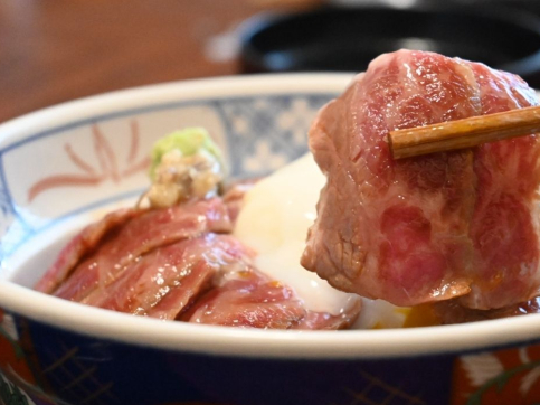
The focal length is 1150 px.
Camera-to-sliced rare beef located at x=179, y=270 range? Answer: Close to 0.234 m.
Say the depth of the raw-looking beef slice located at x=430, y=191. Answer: Estimated at 0.206 m.
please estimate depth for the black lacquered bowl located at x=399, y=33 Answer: Maybe 0.447 m.
